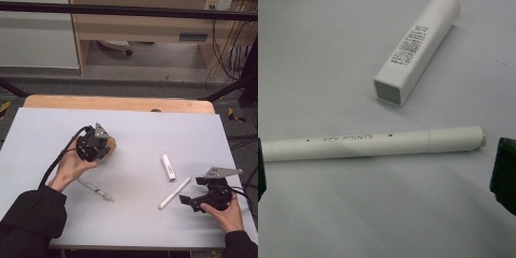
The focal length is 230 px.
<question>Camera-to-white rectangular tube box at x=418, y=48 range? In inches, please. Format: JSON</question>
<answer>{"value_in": 5.8}</answer>
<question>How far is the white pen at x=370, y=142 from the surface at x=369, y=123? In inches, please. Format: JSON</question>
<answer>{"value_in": 0.9}</answer>
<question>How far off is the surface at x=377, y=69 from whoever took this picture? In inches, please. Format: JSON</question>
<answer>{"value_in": 6.8}</answer>
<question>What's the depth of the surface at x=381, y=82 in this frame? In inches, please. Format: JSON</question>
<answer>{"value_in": 5.5}</answer>
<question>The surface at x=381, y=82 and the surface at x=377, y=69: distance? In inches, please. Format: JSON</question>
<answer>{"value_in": 1.4}</answer>
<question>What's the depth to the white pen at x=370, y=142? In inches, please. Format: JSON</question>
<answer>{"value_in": 5.0}</answer>
